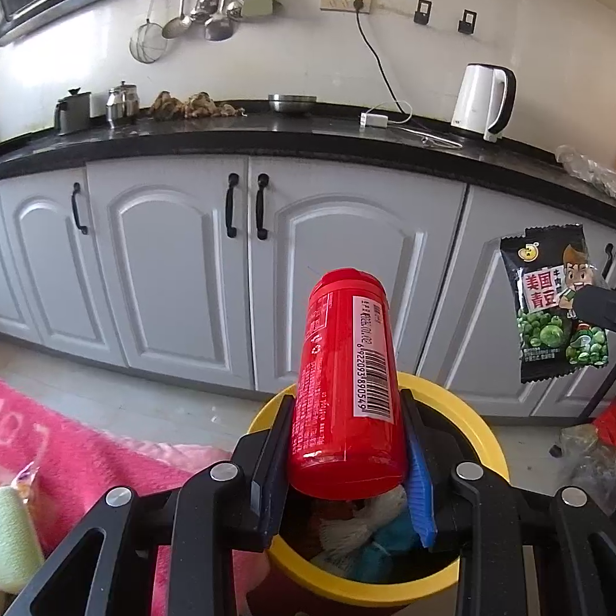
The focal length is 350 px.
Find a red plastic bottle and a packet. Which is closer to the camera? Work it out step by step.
Red plastic bottle: at (347, 429), depth ≈ 8.9 cm
Packet: at (547, 266), depth ≈ 15.7 cm
Compare the depths: 8.9 < 15.7
Answer: red plastic bottle
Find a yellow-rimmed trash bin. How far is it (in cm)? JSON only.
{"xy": [385, 598], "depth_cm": 21.1}
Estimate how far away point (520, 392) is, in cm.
86.7
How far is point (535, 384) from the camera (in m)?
0.849
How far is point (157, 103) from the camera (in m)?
0.815
